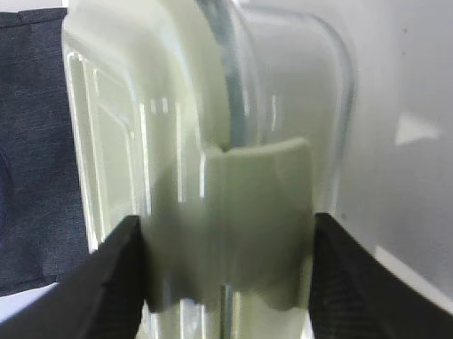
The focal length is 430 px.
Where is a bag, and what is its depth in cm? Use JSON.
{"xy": [16, 234], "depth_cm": 34.1}
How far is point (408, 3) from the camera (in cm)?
9.9
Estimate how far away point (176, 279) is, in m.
0.10
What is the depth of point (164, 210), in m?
0.09
